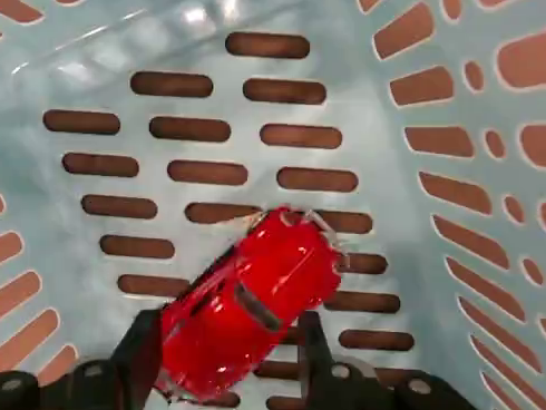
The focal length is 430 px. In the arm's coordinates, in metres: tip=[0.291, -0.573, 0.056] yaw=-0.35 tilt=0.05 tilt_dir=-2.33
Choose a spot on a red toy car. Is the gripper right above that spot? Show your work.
Red toy car: at (252, 298)
Where the gripper would land: (234, 311)
Offset right in the picture ≈ 0.007 m
Offset up in the picture ≈ 0.005 m
Picture right, in the arm's axes = (cos(yaw), sin(yaw)) = (cos(-0.35), sin(-0.35)) = (0.939, -0.343)
Picture up, in the arm's axes = (-sin(yaw), cos(yaw)) = (0.343, 0.939)
Move = offset right · picture right + offset up · picture up = 0.007 · (0.939, -0.343) + 0.005 · (0.343, 0.939) = (0.008, 0.002) m
New position = tip + move = (0.291, -0.573) + (0.008, 0.002) = (0.299, -0.571) m
Distance to move = √(0.008² + 0.002²) = 0.008 m
Lined up (within 0.02 m)? 0.008 < 0.02, so yes
